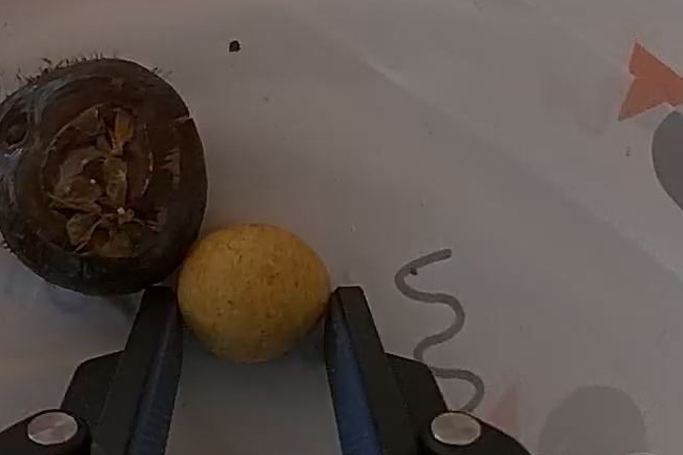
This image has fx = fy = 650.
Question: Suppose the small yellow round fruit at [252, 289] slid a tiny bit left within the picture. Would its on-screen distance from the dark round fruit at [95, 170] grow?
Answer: no

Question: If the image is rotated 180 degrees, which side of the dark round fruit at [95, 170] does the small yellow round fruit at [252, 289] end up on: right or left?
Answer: left

